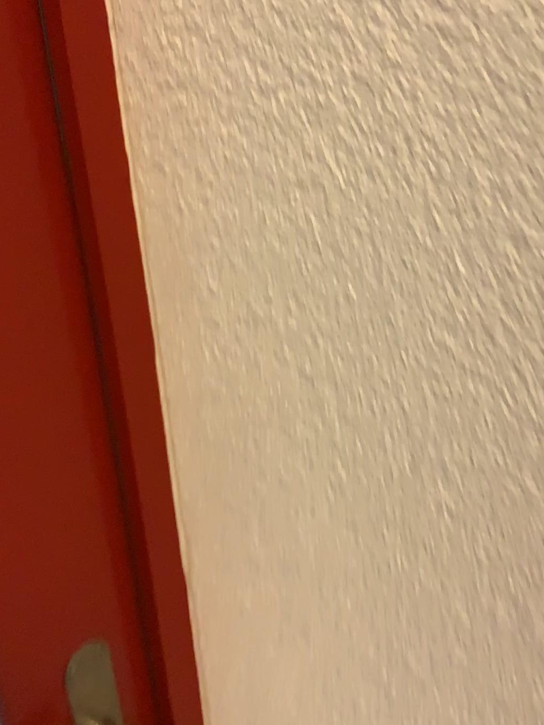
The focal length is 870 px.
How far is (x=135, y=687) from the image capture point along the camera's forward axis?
65 centimetres

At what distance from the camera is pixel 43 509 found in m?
0.56

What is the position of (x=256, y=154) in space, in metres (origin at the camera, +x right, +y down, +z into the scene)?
(-0.01, -0.10, 0.42)

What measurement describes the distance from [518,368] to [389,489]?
0.11m

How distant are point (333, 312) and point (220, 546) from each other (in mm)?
238

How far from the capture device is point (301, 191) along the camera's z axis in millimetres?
419

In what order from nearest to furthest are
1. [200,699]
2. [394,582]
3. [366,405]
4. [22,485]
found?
1. [366,405]
2. [394,582]
3. [22,485]
4. [200,699]

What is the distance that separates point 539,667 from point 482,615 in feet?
0.11

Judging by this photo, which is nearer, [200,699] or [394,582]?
[394,582]

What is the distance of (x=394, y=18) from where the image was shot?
35cm

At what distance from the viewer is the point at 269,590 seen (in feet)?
1.86

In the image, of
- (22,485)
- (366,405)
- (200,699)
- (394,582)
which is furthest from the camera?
(200,699)

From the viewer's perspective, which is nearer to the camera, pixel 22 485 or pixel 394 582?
pixel 394 582

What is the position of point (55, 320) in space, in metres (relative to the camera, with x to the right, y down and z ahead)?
(-0.13, -0.03, 0.52)

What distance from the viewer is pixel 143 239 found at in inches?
20.5

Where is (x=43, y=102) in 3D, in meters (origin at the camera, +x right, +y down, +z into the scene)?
(-0.13, -0.15, 0.48)

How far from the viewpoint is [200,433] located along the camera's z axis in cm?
54

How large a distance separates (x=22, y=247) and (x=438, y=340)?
0.25 m

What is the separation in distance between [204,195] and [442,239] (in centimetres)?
14

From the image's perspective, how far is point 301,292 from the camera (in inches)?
17.4

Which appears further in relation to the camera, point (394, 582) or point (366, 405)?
point (394, 582)

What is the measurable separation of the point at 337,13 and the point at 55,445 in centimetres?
32

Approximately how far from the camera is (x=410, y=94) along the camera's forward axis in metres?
0.36
